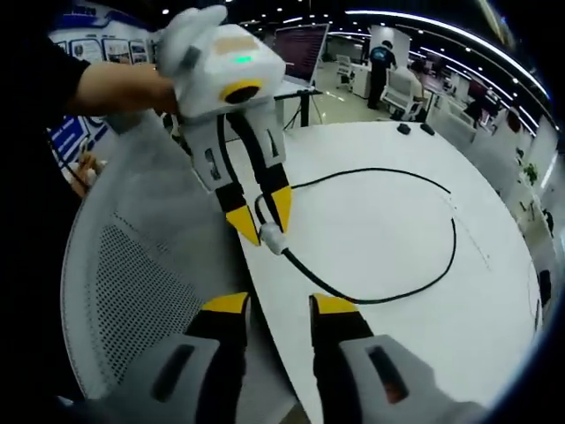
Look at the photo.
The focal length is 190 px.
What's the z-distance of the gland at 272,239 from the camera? I'd estimate 16.0 cm.
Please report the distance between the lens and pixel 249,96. Pixel 249,96 sits about 9.5 cm away.
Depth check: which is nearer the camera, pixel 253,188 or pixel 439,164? Going with pixel 253,188.
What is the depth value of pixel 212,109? 10.1 cm, roughly.
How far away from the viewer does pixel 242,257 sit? 31.9 cm or so.
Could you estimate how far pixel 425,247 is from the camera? That's 31.3 cm.
